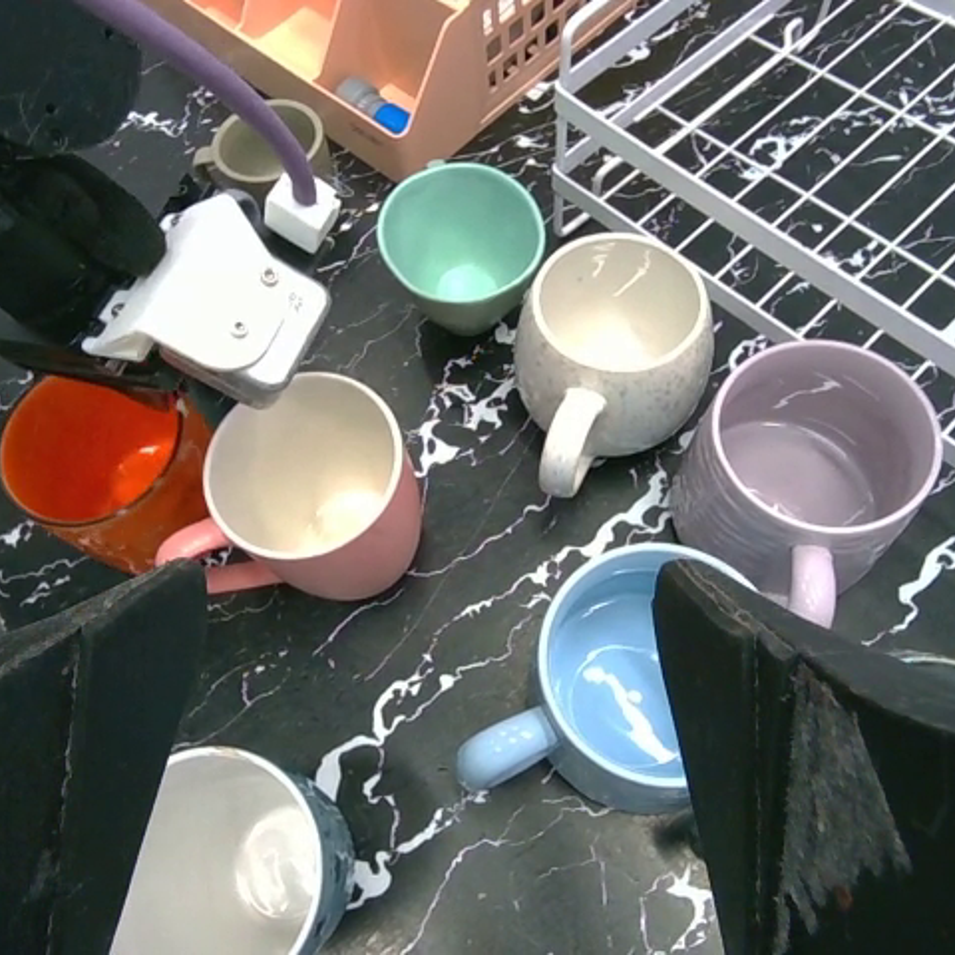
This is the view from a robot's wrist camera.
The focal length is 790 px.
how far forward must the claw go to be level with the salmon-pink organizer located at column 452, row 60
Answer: approximately 40.1 cm
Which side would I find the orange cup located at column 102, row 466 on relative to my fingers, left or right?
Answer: left
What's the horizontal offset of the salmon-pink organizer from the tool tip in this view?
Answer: 0.3 cm right
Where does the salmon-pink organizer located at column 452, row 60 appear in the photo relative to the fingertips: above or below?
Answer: above
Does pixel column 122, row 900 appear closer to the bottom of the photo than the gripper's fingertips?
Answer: yes
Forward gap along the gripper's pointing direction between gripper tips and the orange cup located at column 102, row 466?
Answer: approximately 18.5 cm
